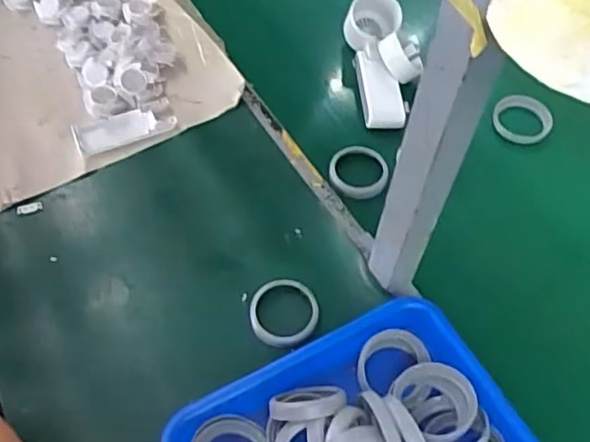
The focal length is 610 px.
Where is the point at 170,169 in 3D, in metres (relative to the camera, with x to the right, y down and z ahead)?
(-0.131, -0.055, 0.640)

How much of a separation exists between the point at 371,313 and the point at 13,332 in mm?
318

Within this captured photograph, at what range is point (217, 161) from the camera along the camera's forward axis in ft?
2.121

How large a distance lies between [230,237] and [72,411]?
0.209 m

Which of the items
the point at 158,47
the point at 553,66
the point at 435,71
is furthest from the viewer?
the point at 158,47

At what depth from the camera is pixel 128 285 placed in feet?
1.903

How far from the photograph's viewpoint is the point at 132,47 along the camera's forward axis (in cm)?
70.6

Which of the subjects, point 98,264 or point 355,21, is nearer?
point 98,264

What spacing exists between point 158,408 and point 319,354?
0.137m

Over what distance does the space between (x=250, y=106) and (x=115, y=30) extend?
202 mm

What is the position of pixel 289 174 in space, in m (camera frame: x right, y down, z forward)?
(-0.006, -0.048, 0.633)

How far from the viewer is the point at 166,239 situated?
1.982 ft

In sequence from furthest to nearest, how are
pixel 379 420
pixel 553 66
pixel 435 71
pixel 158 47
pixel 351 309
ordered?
pixel 158 47 → pixel 351 309 → pixel 379 420 → pixel 435 71 → pixel 553 66

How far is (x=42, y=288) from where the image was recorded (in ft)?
1.877

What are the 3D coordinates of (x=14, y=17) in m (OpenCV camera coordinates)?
(-0.363, -0.264, 0.779)

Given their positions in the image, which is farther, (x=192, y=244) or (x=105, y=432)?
(x=192, y=244)

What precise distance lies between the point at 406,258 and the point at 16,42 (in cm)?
54.9

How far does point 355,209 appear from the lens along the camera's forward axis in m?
0.642

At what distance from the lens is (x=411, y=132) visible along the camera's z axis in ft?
1.280

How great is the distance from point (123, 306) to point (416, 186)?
30.3 cm

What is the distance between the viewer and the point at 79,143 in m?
0.648

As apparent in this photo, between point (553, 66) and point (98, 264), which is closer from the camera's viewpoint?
point (553, 66)

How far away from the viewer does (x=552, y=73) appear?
0.240 metres
